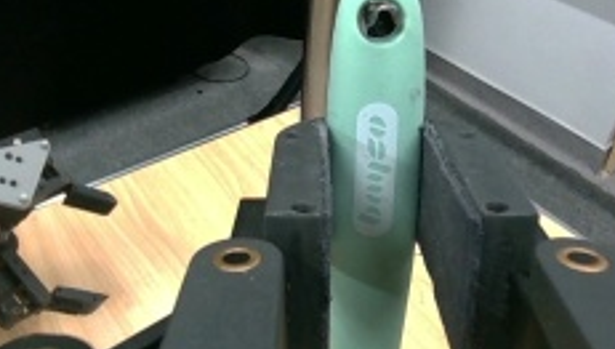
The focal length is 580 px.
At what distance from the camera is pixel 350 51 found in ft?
0.302

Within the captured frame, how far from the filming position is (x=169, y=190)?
0.639 meters

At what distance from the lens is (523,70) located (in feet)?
5.476

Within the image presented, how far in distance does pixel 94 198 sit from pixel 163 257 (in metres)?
0.096

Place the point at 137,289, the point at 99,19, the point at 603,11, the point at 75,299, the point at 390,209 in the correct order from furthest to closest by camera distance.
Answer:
the point at 99,19
the point at 603,11
the point at 137,289
the point at 75,299
the point at 390,209

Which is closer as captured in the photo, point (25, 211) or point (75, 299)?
point (25, 211)

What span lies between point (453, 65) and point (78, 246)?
1.538m

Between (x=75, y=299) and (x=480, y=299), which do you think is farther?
(x=75, y=299)

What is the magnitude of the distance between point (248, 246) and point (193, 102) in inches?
69.22

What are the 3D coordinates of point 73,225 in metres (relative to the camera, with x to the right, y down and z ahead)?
(-0.236, 0.050, 0.596)

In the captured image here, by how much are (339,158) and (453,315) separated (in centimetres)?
3.3

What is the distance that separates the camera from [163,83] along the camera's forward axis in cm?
180.3

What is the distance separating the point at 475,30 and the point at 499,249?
5.930ft

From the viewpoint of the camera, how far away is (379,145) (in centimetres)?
9.7

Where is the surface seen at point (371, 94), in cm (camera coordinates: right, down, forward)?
(1.0, -1.3, 9.4)

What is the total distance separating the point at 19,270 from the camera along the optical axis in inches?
16.96

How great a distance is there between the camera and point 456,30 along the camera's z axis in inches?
71.25

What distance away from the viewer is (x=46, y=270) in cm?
55.2

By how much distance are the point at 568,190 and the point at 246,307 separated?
5.367ft

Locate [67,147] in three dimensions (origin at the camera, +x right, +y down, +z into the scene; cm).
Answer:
(-65.7, -7.5, 160.7)

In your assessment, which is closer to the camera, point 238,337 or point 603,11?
point 238,337

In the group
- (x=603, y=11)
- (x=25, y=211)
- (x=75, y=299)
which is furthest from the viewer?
(x=603, y=11)

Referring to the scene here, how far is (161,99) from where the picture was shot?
1786 millimetres
